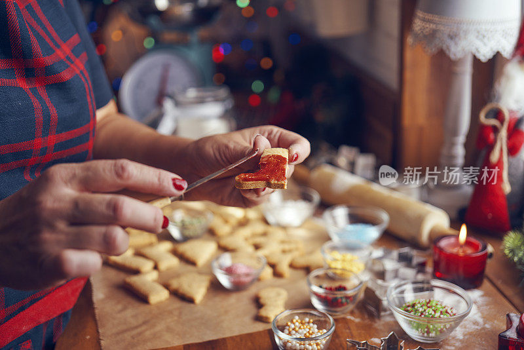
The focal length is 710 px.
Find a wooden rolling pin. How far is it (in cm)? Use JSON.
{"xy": [385, 198], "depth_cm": 91.0}
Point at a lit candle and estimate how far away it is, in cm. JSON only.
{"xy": [460, 259], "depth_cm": 76.3}
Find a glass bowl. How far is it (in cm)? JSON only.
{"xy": [428, 293], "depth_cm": 74.0}
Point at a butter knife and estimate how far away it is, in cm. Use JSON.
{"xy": [214, 175], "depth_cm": 66.2}
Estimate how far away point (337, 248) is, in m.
0.850
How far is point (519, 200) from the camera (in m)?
0.862
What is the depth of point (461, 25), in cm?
84.4
